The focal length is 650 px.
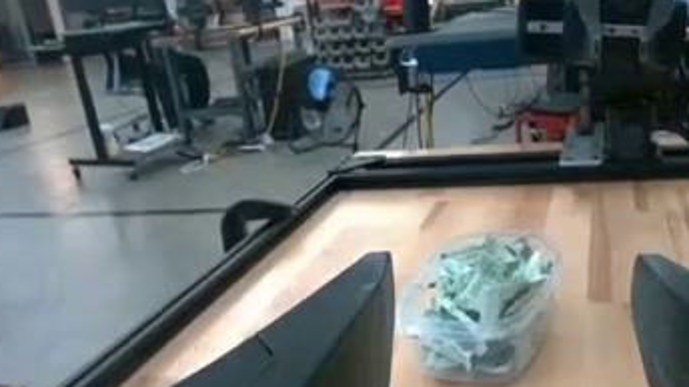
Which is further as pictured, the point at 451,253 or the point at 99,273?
the point at 99,273

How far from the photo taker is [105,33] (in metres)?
3.527

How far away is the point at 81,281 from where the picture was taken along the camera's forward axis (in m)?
2.485

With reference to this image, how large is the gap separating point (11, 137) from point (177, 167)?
70.72 inches

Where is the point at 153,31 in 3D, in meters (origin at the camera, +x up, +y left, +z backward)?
(0.864, 0.990, -3.619)

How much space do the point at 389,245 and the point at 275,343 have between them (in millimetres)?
429

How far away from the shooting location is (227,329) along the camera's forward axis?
1.452 feet

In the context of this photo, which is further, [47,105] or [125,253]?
[47,105]

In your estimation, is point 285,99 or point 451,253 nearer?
point 451,253

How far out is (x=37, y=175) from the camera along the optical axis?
377.6 centimetres

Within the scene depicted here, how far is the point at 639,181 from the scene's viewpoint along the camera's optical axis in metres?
0.523

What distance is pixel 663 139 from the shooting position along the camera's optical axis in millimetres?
585

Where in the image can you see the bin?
(515,279)

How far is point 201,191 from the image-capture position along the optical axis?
309.9 centimetres

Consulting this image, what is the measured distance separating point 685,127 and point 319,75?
119.80 inches

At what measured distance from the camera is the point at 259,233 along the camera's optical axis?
562mm

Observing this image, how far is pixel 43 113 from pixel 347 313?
5.294 meters

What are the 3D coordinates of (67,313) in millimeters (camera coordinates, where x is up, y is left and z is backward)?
(-384, 875, -2279)
